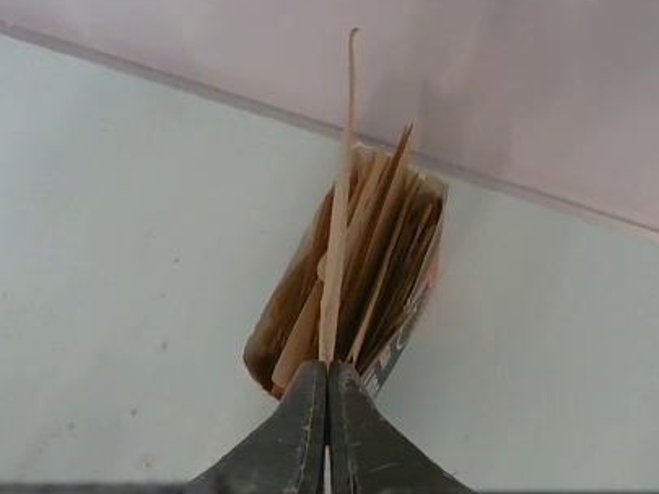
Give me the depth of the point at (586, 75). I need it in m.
Approximately 0.350 meters.

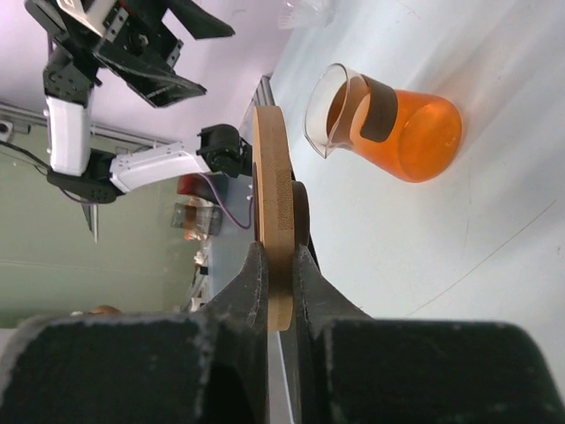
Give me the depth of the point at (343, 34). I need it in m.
Approximately 0.555 meters.

